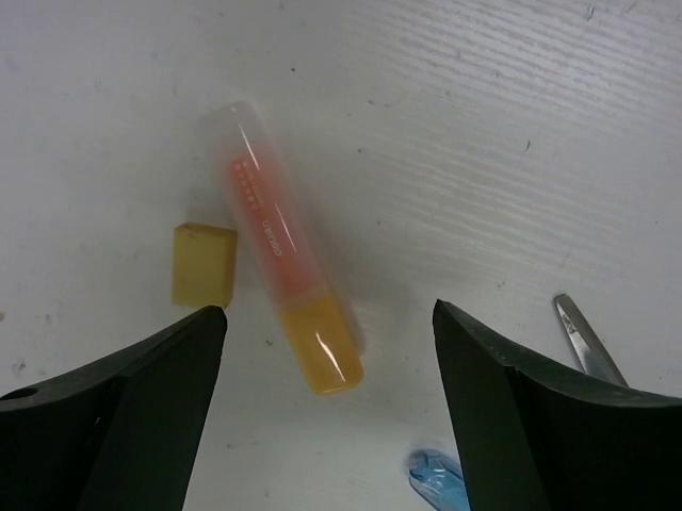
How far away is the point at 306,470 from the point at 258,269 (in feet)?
0.350

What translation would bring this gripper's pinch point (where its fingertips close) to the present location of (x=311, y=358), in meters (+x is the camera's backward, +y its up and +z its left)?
(-0.017, -0.020, 0.007)

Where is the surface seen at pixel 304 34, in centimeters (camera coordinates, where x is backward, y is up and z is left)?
(-14.6, 7.8, 1.4)

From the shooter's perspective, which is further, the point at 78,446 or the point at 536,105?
the point at 536,105

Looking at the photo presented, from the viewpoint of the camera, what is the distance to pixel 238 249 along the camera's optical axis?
0.567 feet

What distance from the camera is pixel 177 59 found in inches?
5.99

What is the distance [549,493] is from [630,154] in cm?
13.1

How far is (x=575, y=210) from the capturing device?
15.7cm

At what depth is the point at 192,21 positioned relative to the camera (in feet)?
0.485

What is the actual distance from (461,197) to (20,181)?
179 mm

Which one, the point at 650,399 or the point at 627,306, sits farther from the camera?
the point at 627,306

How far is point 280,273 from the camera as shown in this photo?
0.160 meters

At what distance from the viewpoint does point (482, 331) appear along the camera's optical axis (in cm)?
11.1

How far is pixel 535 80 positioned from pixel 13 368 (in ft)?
0.856

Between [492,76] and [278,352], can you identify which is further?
[278,352]

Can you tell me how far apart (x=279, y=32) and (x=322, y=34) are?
0.59 inches

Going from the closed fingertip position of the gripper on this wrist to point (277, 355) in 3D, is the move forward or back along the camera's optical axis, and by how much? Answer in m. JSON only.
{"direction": "forward", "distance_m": 0.038}

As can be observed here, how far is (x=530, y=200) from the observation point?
15.7 cm

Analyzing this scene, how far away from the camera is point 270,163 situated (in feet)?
0.518

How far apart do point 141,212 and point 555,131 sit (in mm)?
162

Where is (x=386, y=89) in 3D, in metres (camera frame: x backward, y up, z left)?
(-0.150, 0.060, -0.015)

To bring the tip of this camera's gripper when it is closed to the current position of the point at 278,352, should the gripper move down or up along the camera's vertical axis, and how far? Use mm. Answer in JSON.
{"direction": "down", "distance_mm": 23}

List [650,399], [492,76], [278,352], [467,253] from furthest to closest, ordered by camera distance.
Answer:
1. [278,352]
2. [467,253]
3. [492,76]
4. [650,399]

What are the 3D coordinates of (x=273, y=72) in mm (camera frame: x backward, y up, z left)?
(-151, 67, 25)

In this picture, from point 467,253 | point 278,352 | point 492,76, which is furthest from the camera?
point 278,352

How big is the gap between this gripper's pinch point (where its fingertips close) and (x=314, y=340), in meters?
0.021

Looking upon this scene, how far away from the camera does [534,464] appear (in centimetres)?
7.1
